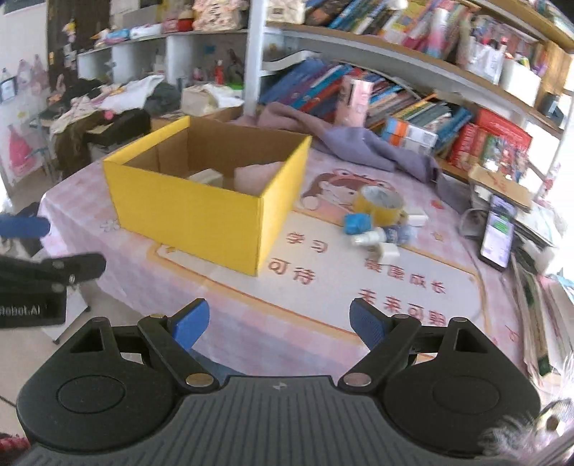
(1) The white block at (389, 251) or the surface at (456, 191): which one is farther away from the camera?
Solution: the surface at (456, 191)
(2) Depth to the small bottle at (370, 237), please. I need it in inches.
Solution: 14.9 in
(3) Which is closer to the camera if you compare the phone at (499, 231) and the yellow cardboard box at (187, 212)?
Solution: the yellow cardboard box
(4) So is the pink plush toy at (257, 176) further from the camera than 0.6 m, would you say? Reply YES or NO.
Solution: NO
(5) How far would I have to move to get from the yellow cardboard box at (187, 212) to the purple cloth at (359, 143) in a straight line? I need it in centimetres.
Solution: 47.2 cm
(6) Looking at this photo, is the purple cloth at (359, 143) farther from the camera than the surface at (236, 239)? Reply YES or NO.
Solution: YES
